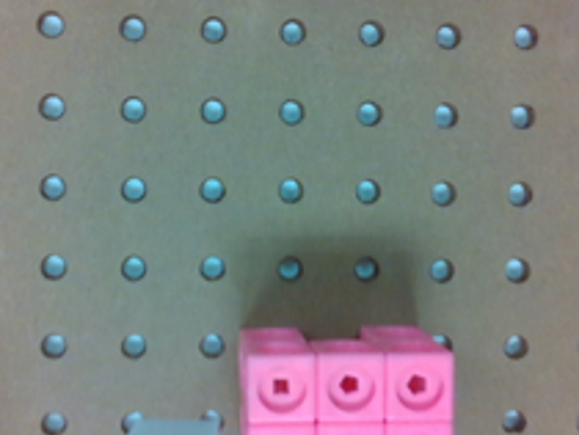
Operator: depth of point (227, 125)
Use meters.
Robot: It's 0.272 m away.
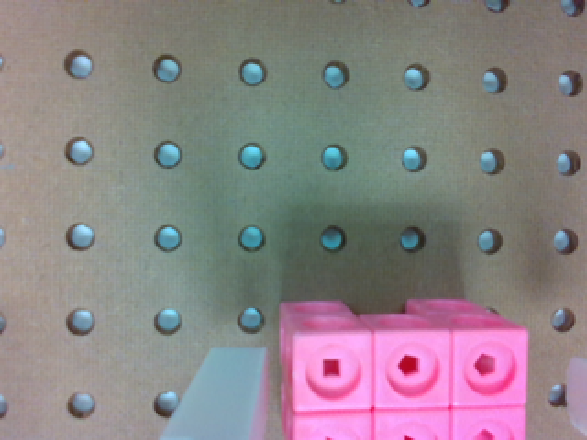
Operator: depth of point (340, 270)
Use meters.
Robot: It's 0.177 m away.
